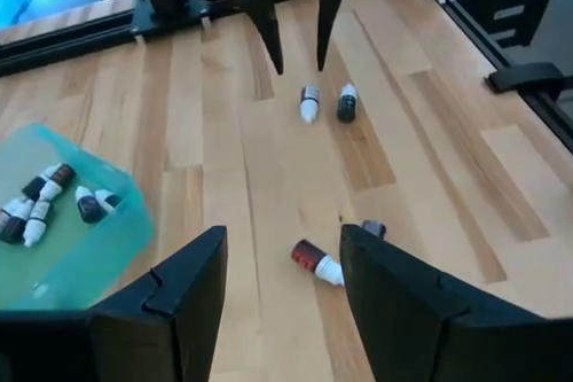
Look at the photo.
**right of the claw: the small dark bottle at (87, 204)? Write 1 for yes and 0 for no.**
0

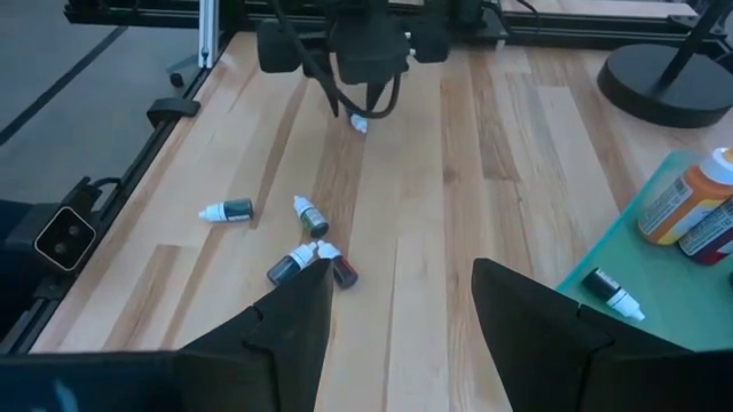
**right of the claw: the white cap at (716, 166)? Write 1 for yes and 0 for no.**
1

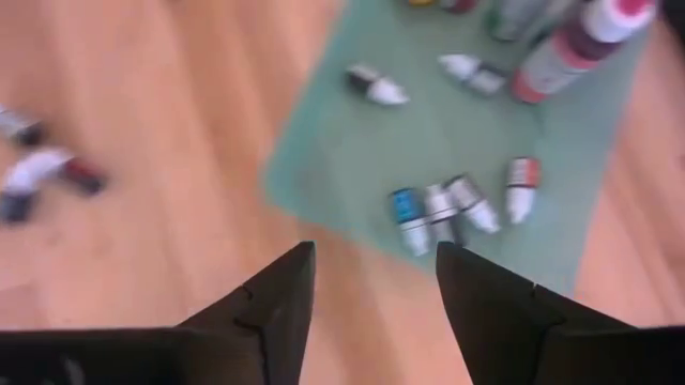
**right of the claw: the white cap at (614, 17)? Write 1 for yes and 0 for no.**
1

